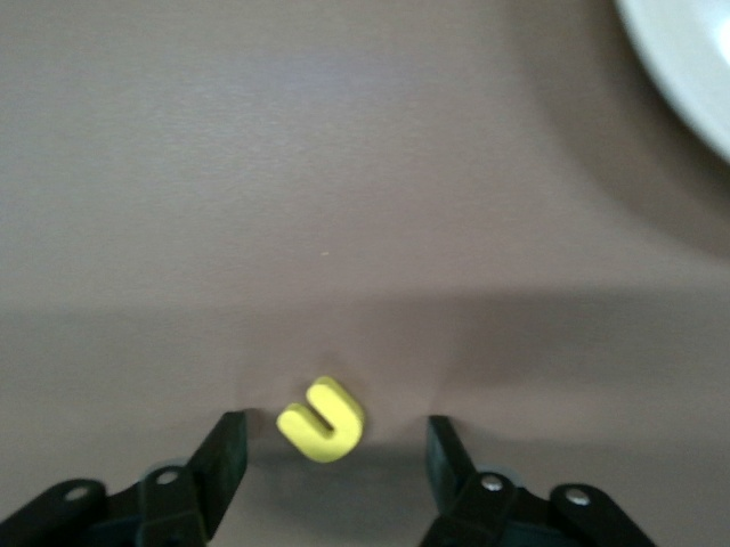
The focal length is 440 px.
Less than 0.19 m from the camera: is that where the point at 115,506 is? yes
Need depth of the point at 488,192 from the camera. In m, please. 0.139 m
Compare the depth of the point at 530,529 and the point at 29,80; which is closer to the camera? the point at 530,529
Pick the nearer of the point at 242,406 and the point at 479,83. the point at 479,83
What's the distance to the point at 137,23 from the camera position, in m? 0.145 m
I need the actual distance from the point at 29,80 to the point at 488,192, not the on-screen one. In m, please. 0.161 m
